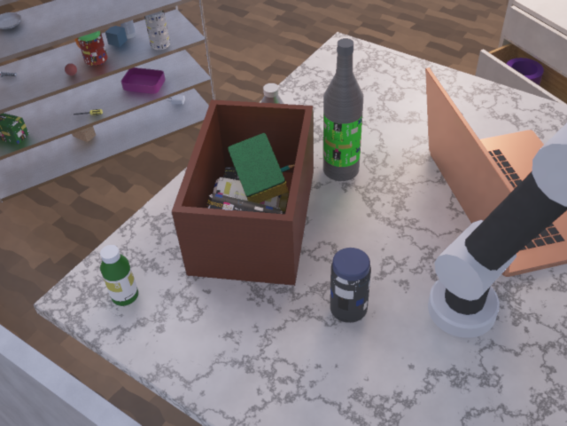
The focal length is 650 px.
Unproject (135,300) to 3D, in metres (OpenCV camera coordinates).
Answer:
(-0.263, 0.155, 1.153)

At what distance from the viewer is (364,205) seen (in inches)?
50.84

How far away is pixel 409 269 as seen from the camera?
3.865 ft

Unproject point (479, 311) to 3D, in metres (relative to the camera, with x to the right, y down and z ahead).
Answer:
(0.321, 0.162, 1.069)

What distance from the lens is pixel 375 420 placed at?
98.5 centimetres

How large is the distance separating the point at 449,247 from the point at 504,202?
0.472 feet

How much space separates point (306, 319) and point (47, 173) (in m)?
1.53

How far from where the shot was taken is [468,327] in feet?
3.45

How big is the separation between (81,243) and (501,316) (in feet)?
4.71

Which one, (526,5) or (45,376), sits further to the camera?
(526,5)

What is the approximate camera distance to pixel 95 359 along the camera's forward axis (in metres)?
1.81

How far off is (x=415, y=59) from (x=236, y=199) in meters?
0.73

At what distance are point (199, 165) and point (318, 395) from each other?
44.9 cm

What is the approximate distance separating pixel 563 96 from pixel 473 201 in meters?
0.96

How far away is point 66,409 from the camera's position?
1.888ft

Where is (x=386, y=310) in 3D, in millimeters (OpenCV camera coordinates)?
(177, 167, 1120)

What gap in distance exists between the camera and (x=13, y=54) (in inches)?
76.90

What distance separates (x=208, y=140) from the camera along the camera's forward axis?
1219mm

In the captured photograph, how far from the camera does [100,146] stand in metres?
2.41
